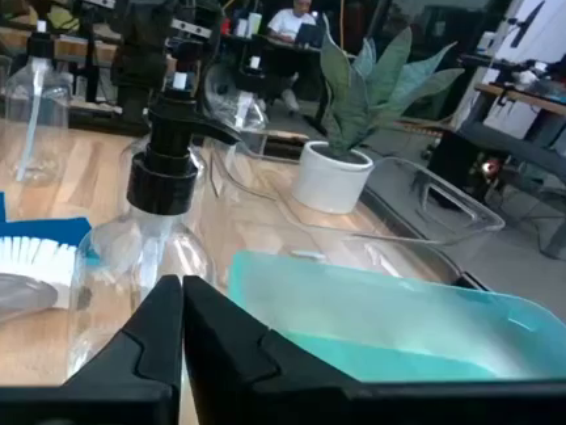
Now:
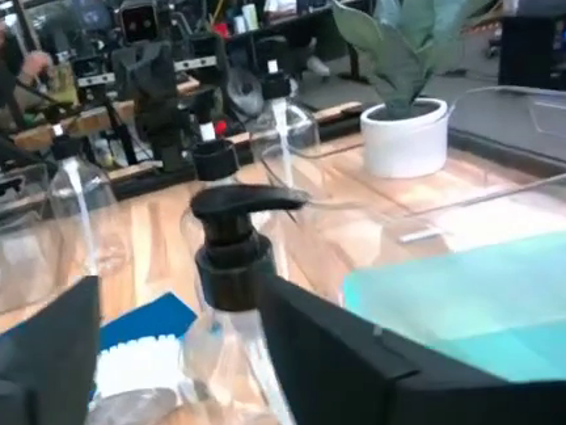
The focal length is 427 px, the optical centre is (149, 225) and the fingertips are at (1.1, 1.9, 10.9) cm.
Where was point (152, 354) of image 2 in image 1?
[50, 255]
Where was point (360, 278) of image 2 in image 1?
[249, 258]
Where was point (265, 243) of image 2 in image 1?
[194, 169]
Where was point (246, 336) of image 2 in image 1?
[148, 239]
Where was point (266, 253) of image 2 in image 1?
[191, 173]
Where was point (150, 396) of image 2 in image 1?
[33, 286]
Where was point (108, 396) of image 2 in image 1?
out of view
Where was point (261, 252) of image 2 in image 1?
[187, 170]
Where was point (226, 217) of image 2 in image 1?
[170, 130]
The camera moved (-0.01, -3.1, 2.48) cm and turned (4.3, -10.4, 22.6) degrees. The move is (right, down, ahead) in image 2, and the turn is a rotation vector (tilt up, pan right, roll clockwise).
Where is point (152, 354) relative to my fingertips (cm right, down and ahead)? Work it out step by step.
Match in image 1: (50, 255)
Lens distortion: small
With the camera's turn undone = (50, 255) rotated by (-4.3, 10.4, -22.6) degrees = (152, 306)
Disparity in y = 306 - 354 = -48 px
Pixels from centre = 306 - 225 = 81 px
Depth = (focal length × move down - pixels from centre × move ahead) / disparity = (427 × (-3.1) - 81 × 2.48) / (-48) = (-1323.7 - 200.88) / (-48) = -1524.58 / (-48) = 31.8 cm
Right of the camera = (x - centre x) × depth / focal length = (152 - 149) × 31.8 / 427 = 0.2 cm
Down from the camera = (y - centre y) × depth / focal length = (354 - 225) × 31.8 / 427 = 9.6 cm
From the fingertips = (right, down, depth) - fingertips = (0.2, 9.6, 31.8) - (1.1, 1.9, 10.9) = (-0.9, 7.7, 20.9) cm
Between the fingers? no
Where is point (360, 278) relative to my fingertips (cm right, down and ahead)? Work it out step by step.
Match in image 1: (249, 258)
Lens distortion: small
With the camera's turn undone = (249, 258) rotated by (-4.3, 10.4, -22.6) degrees = (346, 233)
Disparity in y = 233 - 278 = -45 px
Pixels from centre = 233 - 225 = 8 px
Depth = (focal length × move down - pixels from centre × move ahead) / disparity = (427 × (-3.1) - 8 × 2.48) / (-45) = (-1323.7 - 19.84) / (-45) = -1343.54 / (-45) = 29.9 cm
Right of the camera ≈ 14.9 cm
Down from the camera ≈ 3.8 cm
From the fingertips = (right, down, depth) - fingertips = (14.9, 3.8, 29.9) - (1.1, 1.9, 10.9) = (13.8, 1.9, 19.0) cm
Between the fingers? no
